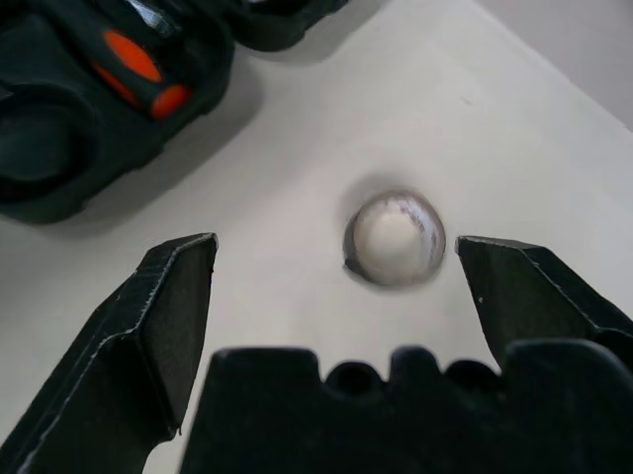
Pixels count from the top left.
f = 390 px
Checking: how far is the point at column 82, row 391 from my camera right now? around 52 mm
hey which is further back, the point at column 199, row 118 or the point at column 545, row 338 the point at column 199, row 118
Let me know the depth of the point at column 201, row 21. around 205 mm
What's farther from the viewpoint: the point at column 291, row 334 or the point at column 602, row 303? the point at column 291, row 334
please estimate depth for the point at column 184, row 166 around 198 mm
Estimate the real-world distance between the point at column 545, row 338 and the point at column 291, row 334. around 129 mm
Kindly provide the distance between the point at column 199, row 118 and the point at column 602, row 303. around 194 mm
how far the point at column 82, row 391 from the point at column 201, row 21 around 205 mm
